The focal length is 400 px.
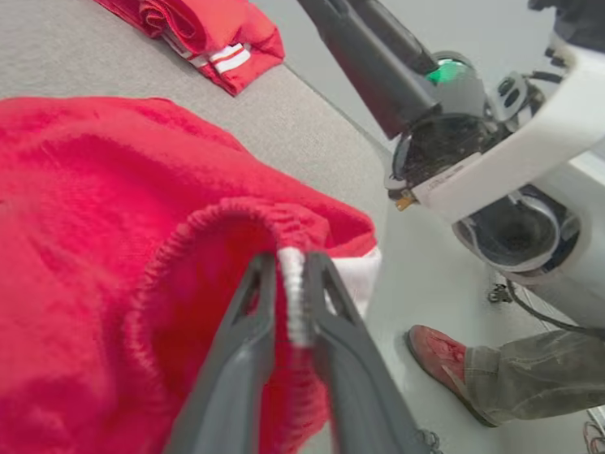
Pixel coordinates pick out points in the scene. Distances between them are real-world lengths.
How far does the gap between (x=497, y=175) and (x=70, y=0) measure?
46.8 centimetres

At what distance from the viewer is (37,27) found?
0.347 m

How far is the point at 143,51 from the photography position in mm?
421

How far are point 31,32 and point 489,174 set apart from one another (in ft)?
1.266

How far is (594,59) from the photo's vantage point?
0.129m

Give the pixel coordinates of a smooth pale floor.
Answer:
[431, 290]

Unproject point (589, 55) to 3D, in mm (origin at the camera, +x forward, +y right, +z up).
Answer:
(130, 95, 57)

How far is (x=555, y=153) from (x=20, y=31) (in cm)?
40.0

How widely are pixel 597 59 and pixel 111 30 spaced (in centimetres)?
44.0

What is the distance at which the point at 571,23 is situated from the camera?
136 mm

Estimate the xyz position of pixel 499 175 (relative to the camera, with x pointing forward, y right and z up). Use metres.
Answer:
(0.136, 0.067, 0.018)

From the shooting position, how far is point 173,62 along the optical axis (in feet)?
1.451

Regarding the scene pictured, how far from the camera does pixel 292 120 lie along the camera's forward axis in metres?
0.420

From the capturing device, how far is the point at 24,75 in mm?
293

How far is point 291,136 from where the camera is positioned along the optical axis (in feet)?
1.383
